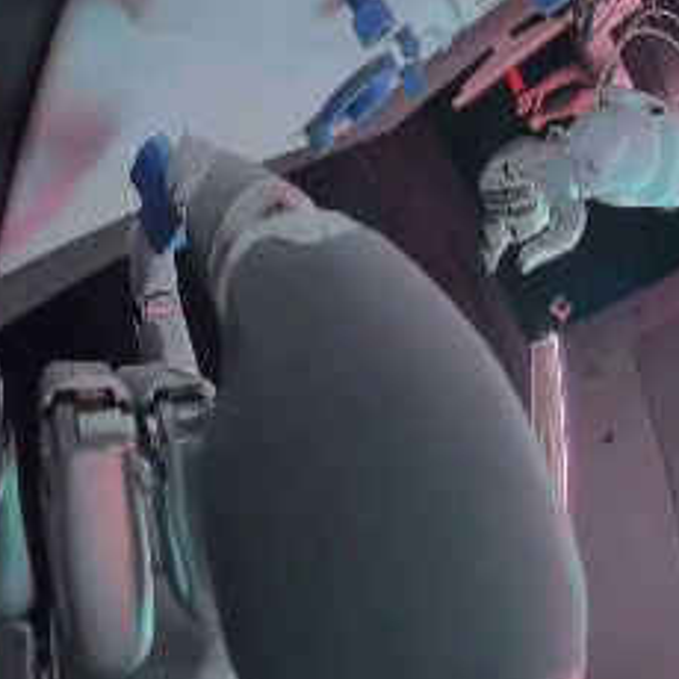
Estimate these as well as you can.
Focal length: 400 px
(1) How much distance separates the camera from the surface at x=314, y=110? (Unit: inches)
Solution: 10.7 inches
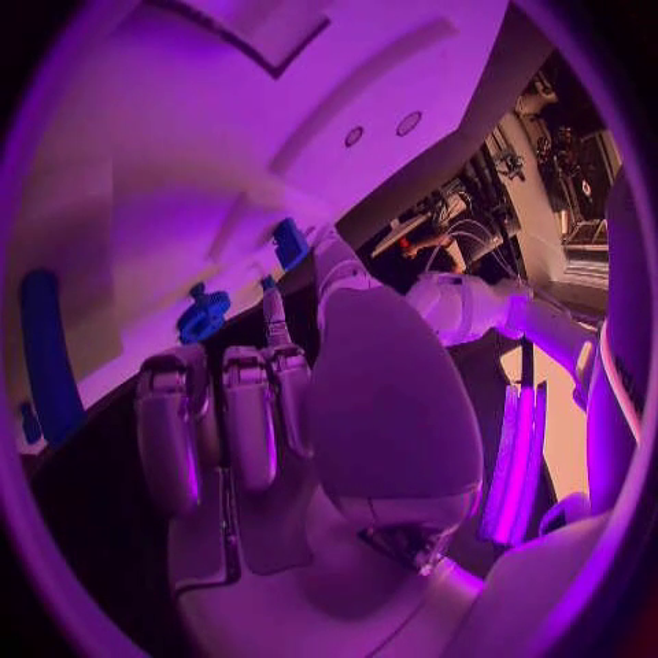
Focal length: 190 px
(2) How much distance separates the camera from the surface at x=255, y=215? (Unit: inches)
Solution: 4.0 inches
